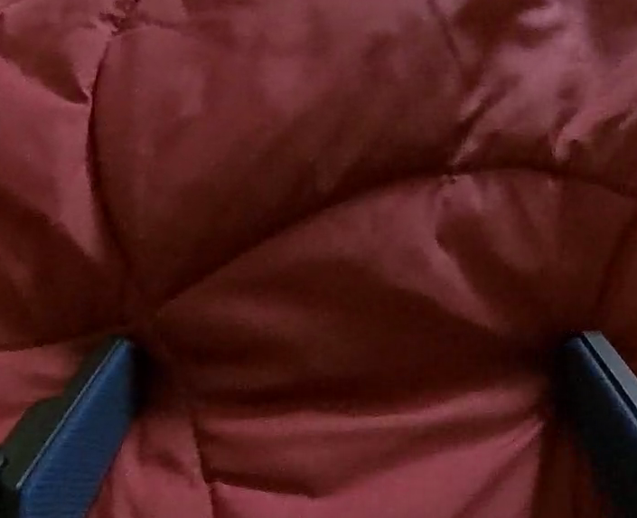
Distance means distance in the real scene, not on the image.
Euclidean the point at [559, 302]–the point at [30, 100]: 12.8 cm
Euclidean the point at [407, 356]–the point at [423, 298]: 1.2 cm
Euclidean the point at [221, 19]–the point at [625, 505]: 13.0 cm
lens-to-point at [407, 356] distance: 10.8 cm
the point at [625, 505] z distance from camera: 7.9 cm
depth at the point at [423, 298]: 10.5 cm
